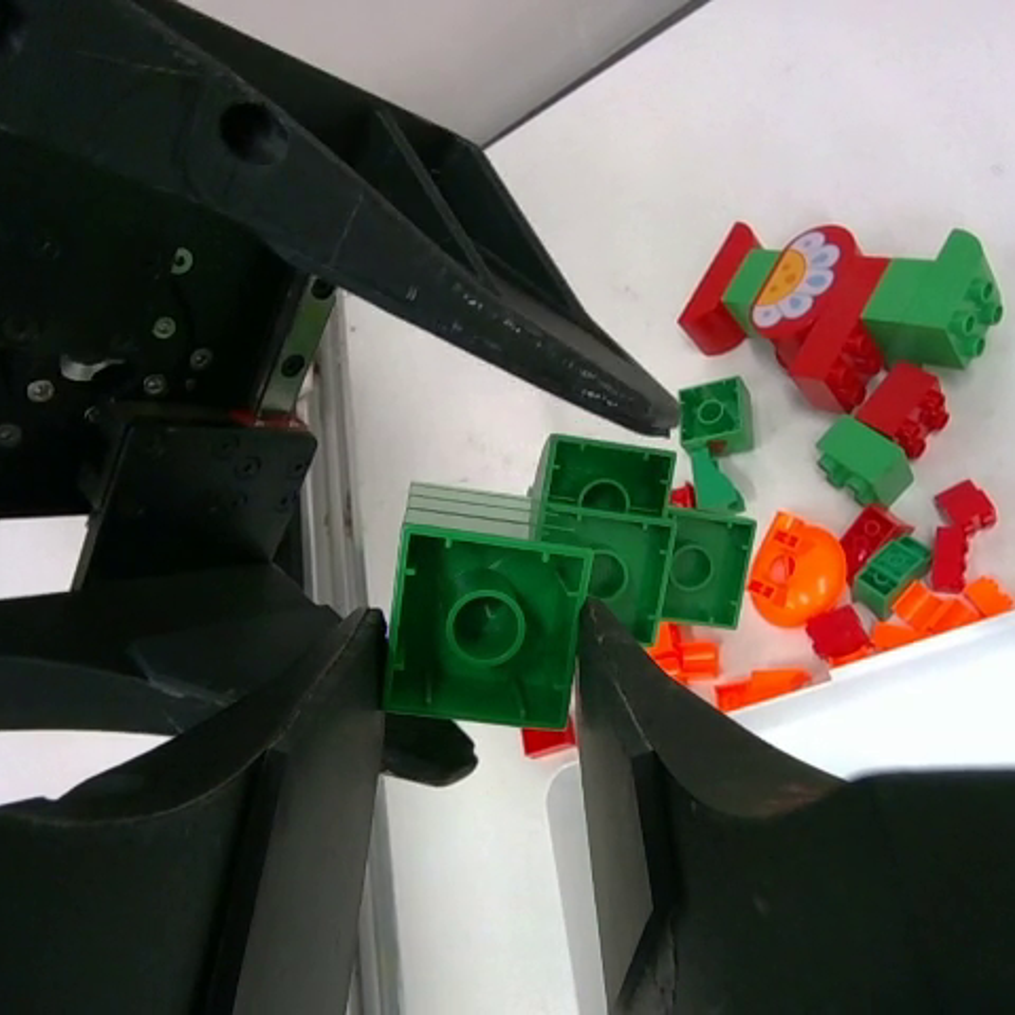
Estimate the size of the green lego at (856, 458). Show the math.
Physical span ≈ 4.0 cm
Edge pixels: (824, 436), (902, 490)
Span in pixels = √((902 − 824)² + (490 − 436)²) = 95 px
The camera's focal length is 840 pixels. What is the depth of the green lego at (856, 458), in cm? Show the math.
Distance = focal length × physical span / span in pixels = 840 × 4.0 / 95 = 35.4 cm
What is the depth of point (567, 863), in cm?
35.4
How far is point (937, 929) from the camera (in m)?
0.03
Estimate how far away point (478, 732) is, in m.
0.43
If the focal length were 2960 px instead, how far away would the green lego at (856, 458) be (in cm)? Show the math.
Distance = focal length × physical span / span in pixels = 2960 × 4.0 / 95 = 124.6 cm
